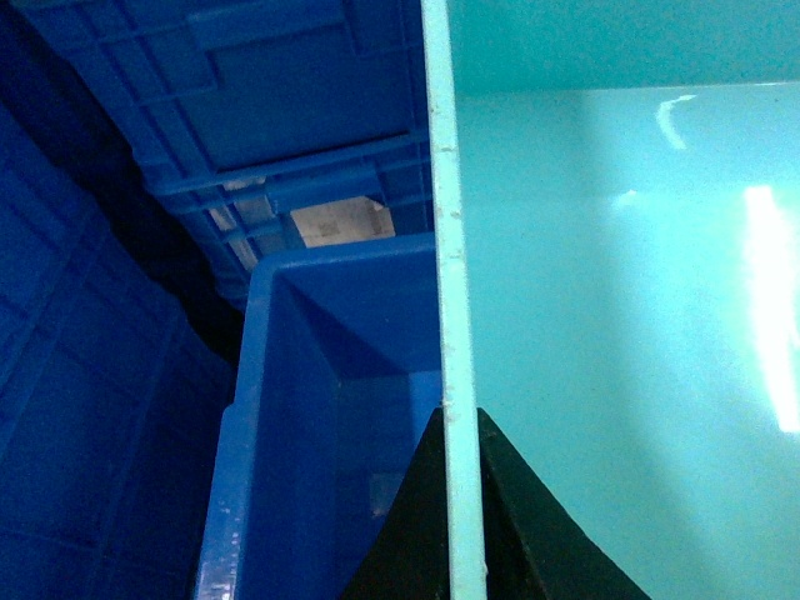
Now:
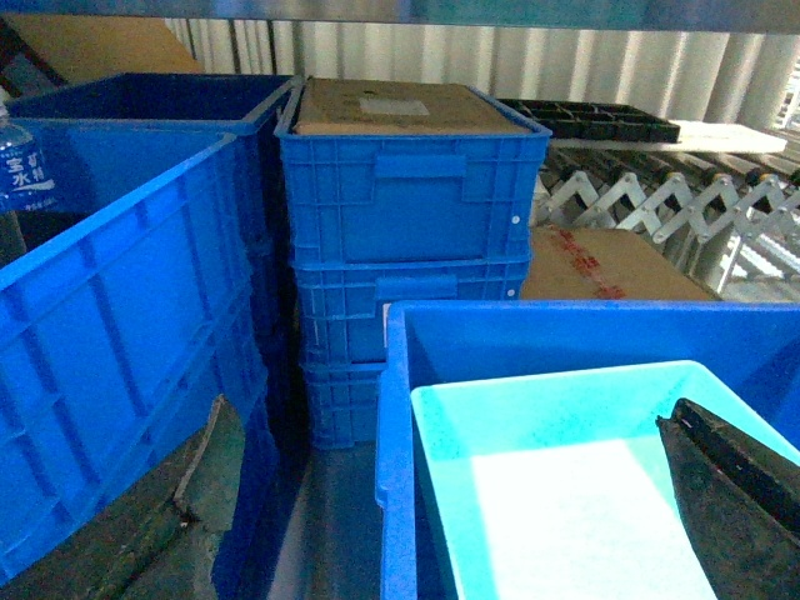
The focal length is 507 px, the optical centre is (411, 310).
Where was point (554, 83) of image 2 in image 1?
out of view
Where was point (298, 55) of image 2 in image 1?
out of view
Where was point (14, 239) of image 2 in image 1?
out of view
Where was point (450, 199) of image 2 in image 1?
[336, 58]
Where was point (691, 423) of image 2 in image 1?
on the gripper
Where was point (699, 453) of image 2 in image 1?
on the gripper
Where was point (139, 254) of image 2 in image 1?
out of view
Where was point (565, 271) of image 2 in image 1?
hidden
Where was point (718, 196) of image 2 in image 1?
out of view
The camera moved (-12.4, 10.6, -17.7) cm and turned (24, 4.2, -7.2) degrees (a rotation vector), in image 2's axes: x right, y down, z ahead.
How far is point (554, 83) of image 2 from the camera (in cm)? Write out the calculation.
Same point in image 1: out of view, so can't triangulate
Estimated depth: about 166.6 cm
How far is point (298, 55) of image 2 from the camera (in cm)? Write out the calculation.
Same point in image 1: out of view, so can't triangulate
Estimated depth: about 156.0 cm
